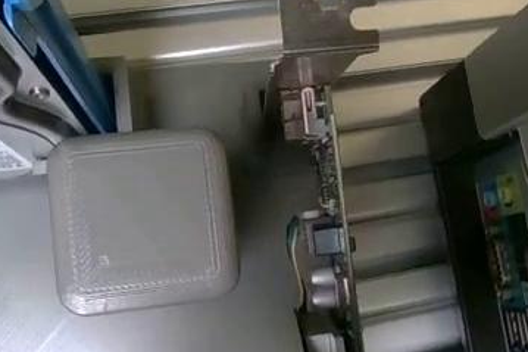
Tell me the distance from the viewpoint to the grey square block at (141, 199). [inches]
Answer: 3.6 inches
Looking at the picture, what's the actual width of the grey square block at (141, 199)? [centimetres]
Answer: 2.8 centimetres
